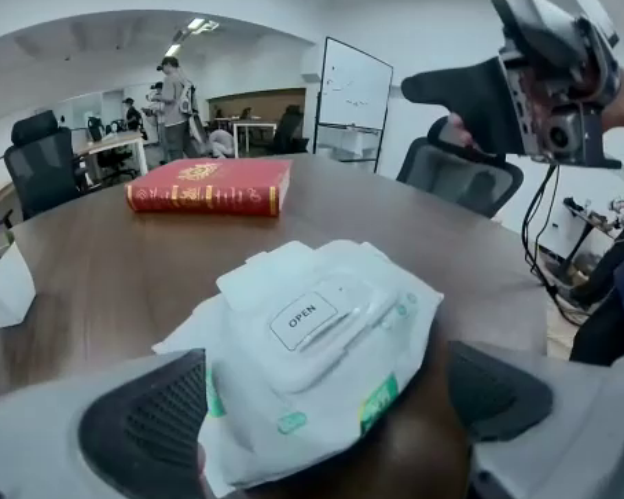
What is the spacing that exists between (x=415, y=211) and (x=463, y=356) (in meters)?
0.358

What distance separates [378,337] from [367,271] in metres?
0.060

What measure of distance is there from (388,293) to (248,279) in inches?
4.31

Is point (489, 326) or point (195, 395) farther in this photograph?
point (489, 326)

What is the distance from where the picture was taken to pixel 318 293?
0.474ft

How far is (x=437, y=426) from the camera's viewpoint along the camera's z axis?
9.4cm

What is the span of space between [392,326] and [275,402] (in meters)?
0.080

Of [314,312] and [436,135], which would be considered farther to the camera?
[436,135]

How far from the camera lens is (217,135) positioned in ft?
10.954

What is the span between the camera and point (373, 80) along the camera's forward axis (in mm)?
2078

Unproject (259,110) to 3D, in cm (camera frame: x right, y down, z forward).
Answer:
(-115.3, -291.7, 387.2)

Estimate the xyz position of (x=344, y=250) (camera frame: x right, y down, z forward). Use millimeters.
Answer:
(30, 1, 190)

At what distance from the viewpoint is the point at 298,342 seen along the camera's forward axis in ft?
0.376

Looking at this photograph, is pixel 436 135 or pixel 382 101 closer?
pixel 436 135

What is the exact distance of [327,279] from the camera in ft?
0.510

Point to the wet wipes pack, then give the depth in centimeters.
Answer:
(314, 342), 11.4 centimeters

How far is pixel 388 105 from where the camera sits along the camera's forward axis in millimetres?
2502

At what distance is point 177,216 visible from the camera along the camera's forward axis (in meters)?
0.302
